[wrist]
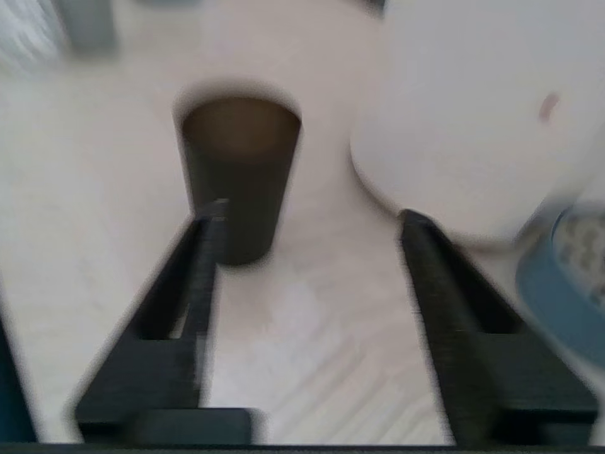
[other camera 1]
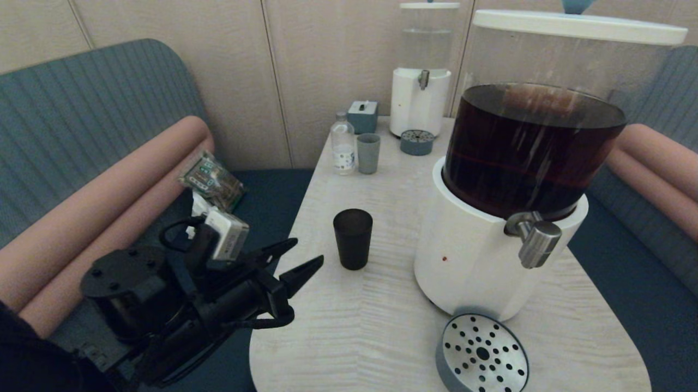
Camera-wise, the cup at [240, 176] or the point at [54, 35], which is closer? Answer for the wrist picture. Going with the cup at [240, 176].
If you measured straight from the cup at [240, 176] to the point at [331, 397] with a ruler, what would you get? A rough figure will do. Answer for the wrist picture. Around 15 cm.
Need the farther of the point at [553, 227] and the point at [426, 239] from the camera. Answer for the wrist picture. Farther: the point at [553, 227]
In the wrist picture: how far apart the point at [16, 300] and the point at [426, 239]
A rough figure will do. Best guess: 29 cm.
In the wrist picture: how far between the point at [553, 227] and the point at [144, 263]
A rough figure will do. Estimated: 32 cm.
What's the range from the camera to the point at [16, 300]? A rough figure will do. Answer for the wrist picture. Around 28 cm.
